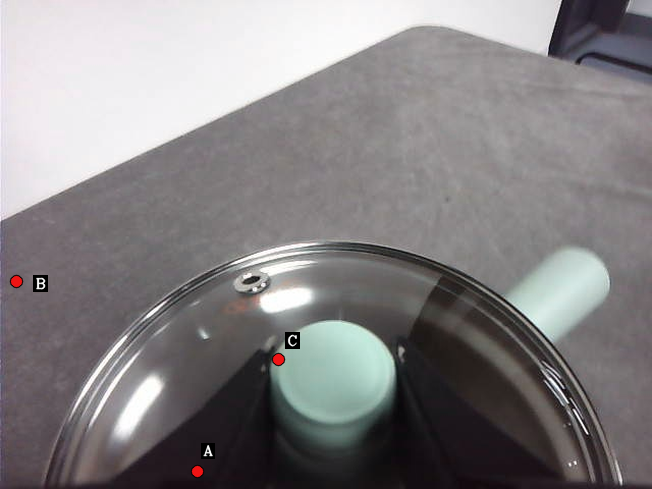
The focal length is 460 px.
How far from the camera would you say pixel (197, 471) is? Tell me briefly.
The z-distance from the camera to pixel (197, 471) is 7.0 centimetres.
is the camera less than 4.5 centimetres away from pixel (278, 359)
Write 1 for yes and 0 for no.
0
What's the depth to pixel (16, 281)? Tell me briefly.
By my estimate, pixel (16, 281) is 37.4 centimetres from the camera.
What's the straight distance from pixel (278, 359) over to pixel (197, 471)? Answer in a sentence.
The direct distance between pixel (278, 359) and pixel (197, 471) works out to 3.9 centimetres.
